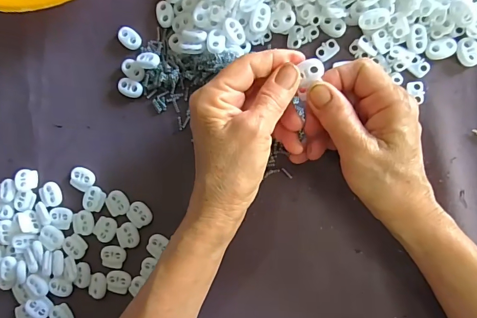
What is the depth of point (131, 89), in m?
0.32
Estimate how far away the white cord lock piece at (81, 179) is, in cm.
32.8
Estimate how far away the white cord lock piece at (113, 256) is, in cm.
32.0
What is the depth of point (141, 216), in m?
0.32
